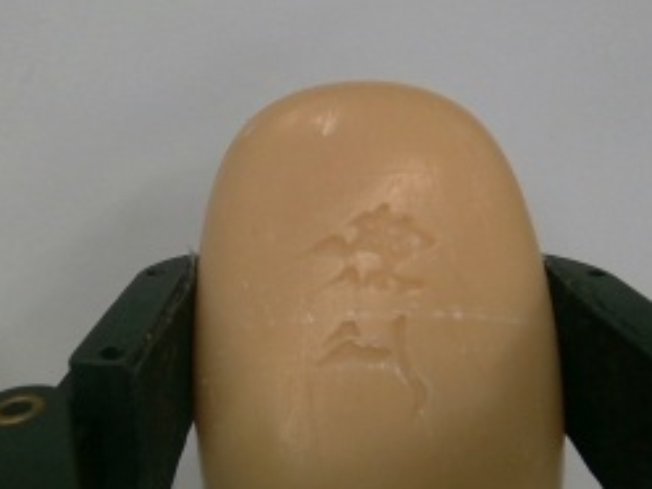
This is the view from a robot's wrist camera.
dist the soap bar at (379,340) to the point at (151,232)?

About 0.116 m, straight-line.

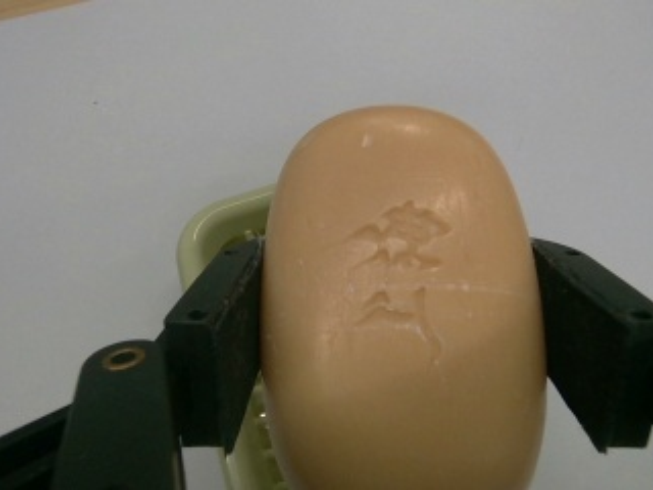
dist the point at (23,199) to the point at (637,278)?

About 0.268 m, straight-line.

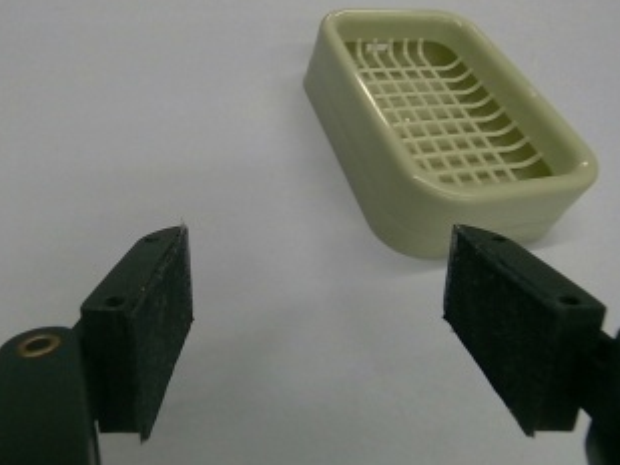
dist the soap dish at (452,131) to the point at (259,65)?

About 0.102 m, straight-line.

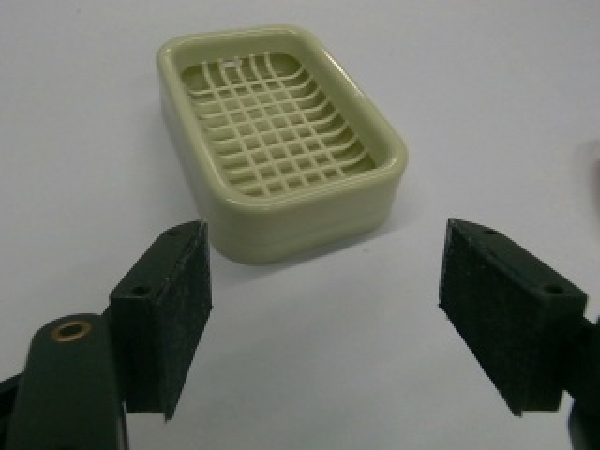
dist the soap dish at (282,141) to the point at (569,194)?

About 0.149 m, straight-line.

